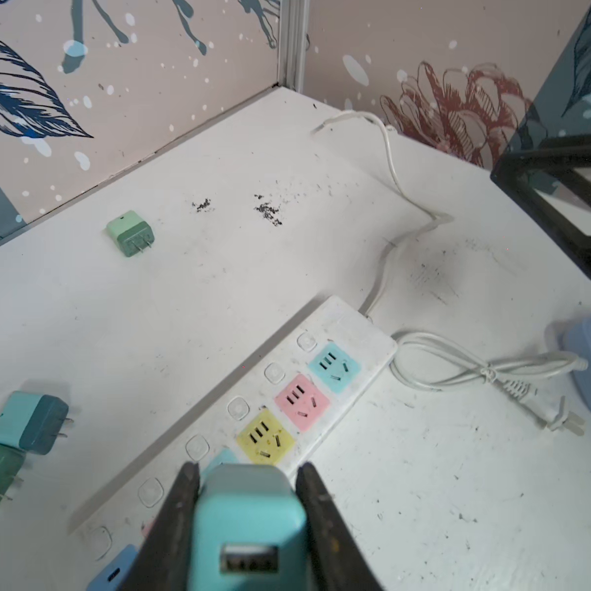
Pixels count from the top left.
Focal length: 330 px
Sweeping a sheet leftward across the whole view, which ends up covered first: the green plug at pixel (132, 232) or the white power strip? The white power strip
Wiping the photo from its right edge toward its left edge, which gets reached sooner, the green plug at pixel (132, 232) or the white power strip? The white power strip
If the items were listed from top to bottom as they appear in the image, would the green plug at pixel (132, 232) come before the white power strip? Yes
